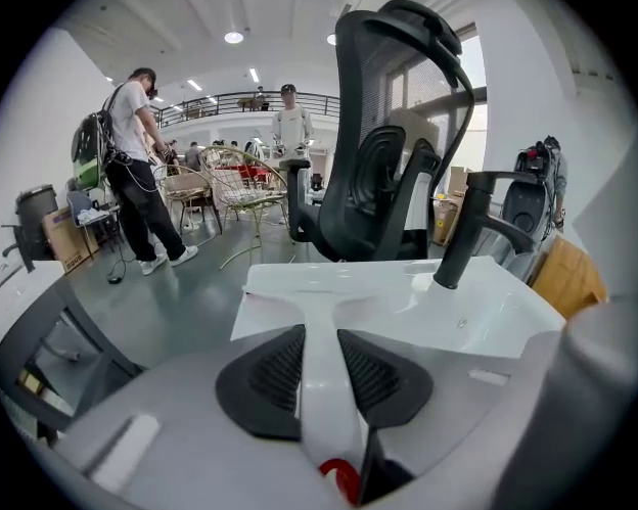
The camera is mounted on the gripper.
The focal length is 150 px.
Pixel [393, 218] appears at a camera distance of 0.370 m.
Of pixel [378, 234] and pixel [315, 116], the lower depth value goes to pixel [378, 234].
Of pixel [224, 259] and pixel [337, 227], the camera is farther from pixel [224, 259].
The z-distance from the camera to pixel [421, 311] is 0.148 m.
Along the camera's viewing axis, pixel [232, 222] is 1.873 m out.
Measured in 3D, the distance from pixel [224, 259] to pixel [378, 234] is 1.186 m.
